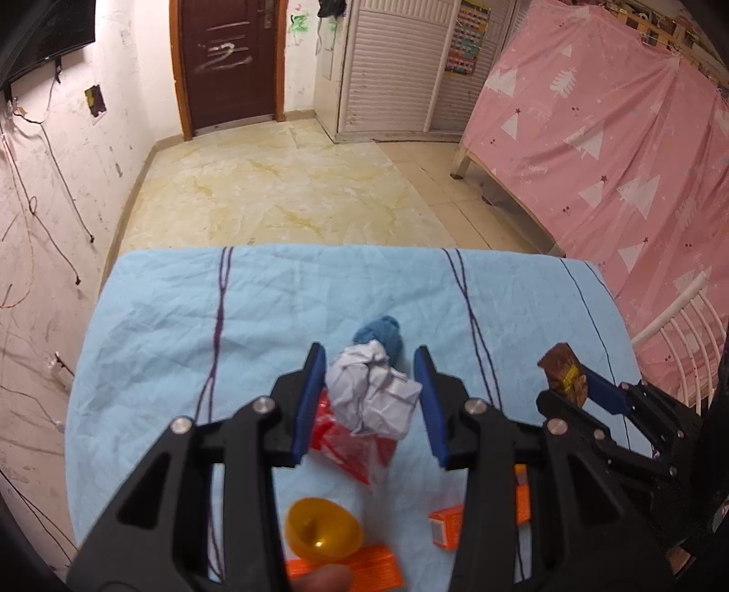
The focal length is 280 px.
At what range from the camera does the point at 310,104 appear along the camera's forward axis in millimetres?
2047

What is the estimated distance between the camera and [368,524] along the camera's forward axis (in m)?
0.123

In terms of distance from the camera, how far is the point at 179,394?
0.490ft

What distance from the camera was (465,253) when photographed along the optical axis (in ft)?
0.865

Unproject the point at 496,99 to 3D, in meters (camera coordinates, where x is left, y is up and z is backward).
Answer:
(-0.735, 1.087, -1.227)

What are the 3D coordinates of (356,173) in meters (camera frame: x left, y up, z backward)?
(0.078, 0.711, -1.650)

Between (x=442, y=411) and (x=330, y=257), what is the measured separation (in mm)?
177

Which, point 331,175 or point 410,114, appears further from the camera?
point 410,114

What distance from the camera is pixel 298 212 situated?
1374 millimetres

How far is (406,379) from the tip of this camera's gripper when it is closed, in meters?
0.032

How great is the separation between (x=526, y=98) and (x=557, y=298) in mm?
1467

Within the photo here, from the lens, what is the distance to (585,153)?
92.2 cm

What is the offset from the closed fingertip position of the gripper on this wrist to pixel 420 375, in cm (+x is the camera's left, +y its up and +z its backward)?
(-2.1, -0.1, 2.3)

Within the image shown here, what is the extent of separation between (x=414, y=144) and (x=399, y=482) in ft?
7.560

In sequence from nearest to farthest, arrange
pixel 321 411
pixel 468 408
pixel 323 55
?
pixel 468 408 < pixel 321 411 < pixel 323 55

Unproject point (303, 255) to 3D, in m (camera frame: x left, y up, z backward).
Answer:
(0.055, 0.027, -0.233)

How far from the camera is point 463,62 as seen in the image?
5.163 ft

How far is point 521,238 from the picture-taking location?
1.506 meters

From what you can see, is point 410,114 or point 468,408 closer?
point 468,408

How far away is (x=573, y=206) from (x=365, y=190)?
44.96 inches

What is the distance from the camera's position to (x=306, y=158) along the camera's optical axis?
66.66 inches

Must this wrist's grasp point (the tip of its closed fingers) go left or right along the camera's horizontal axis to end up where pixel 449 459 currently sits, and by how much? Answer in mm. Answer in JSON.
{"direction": "right", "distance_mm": 23}

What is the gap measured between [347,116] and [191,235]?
1309mm

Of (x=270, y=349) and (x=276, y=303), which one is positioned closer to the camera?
(x=270, y=349)

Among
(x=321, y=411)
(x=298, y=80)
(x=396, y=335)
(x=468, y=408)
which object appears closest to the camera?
(x=468, y=408)

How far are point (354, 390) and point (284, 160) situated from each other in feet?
6.141

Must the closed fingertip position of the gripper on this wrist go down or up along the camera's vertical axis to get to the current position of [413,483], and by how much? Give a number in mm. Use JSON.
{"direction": "down", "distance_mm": 87}
